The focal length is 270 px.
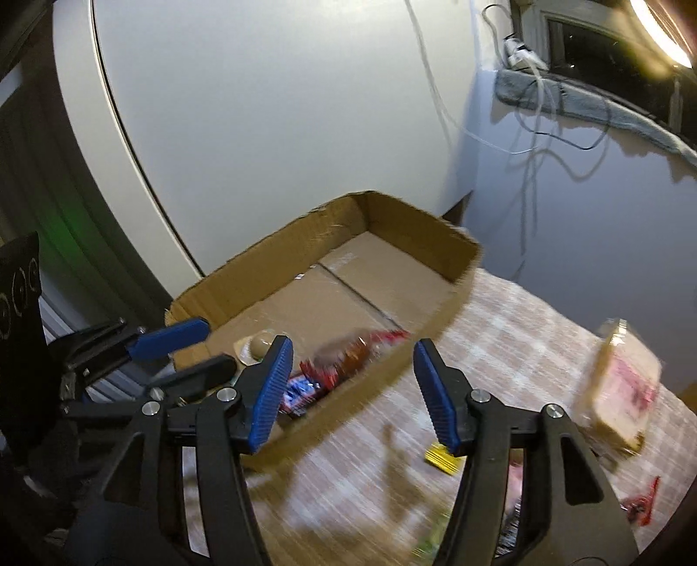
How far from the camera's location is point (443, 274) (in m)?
0.266

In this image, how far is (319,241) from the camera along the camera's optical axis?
30.3 cm

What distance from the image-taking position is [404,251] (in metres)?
0.301

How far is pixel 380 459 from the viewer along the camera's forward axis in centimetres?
16.1

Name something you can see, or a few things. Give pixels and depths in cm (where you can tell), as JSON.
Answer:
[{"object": "clear cup", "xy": [257, 344]}, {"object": "open cardboard box", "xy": [418, 218], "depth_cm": 26.1}, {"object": "yellow packet", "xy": [442, 457], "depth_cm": 14.9}]

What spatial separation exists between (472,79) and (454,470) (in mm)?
642

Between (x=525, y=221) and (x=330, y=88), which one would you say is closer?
(x=330, y=88)

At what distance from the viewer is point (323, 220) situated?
0.298 meters

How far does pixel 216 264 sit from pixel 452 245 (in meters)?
0.239

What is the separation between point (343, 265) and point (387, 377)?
0.468 ft

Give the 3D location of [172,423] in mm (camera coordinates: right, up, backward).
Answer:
(-56, -47, -61)

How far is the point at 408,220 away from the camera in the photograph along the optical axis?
0.274 metres

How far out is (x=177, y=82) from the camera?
14.5cm

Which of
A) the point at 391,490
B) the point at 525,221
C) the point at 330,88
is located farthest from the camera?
the point at 525,221

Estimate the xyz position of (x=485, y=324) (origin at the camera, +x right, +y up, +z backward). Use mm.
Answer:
(125, -45, -224)

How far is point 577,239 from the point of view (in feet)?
1.479

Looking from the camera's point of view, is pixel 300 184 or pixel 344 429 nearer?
pixel 344 429

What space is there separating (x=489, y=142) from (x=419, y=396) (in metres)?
0.584
